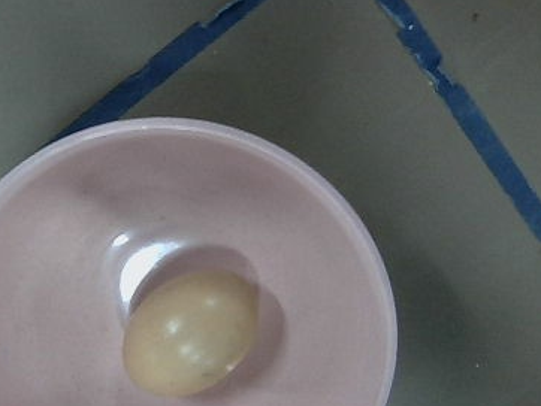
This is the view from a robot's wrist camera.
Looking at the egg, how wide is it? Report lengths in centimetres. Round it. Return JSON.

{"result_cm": 5}

